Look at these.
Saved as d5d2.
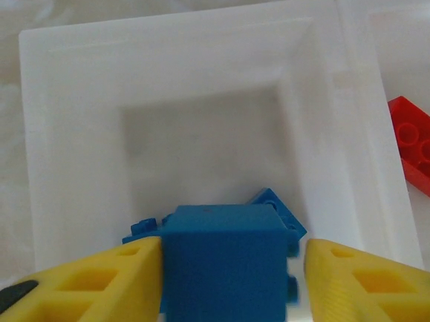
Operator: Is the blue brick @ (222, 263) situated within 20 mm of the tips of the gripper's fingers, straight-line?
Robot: yes
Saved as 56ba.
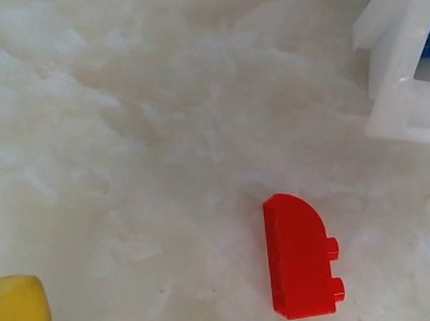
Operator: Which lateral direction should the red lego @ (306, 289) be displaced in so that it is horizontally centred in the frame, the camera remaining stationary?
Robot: left
